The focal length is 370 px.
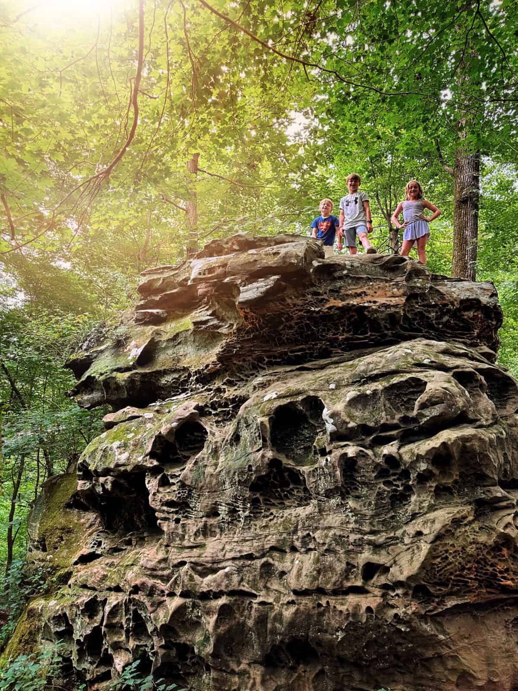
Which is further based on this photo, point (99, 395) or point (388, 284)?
point (99, 395)

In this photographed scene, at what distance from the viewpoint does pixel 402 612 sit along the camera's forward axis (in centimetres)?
387

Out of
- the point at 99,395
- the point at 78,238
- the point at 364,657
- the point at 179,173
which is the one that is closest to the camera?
the point at 364,657

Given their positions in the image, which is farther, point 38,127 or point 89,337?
point 89,337

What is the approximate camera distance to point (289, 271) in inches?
246

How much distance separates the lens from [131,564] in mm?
5832

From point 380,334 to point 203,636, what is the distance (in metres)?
4.87

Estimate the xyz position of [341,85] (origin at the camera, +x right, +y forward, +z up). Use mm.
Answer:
(1507, 6797, 4759)

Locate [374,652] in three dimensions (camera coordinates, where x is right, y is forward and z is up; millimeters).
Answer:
(1251, 4004, -3316)

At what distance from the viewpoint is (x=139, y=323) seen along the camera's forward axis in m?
8.61

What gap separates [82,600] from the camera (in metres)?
5.89

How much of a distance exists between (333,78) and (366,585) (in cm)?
898

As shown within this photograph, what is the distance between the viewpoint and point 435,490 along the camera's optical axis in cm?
419

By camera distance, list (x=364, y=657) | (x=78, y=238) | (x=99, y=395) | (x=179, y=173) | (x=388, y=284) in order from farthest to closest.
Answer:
(x=179, y=173)
(x=99, y=395)
(x=388, y=284)
(x=78, y=238)
(x=364, y=657)

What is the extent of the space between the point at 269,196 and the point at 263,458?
1156 centimetres

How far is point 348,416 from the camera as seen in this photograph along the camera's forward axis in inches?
186

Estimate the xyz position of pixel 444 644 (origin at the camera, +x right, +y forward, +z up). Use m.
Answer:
(1.90, 3.79, -3.06)

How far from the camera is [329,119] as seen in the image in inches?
387

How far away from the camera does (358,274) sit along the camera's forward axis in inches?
258

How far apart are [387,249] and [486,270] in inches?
149

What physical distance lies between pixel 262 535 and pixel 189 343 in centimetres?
395

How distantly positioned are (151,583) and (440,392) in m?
4.71

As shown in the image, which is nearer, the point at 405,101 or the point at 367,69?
the point at 367,69
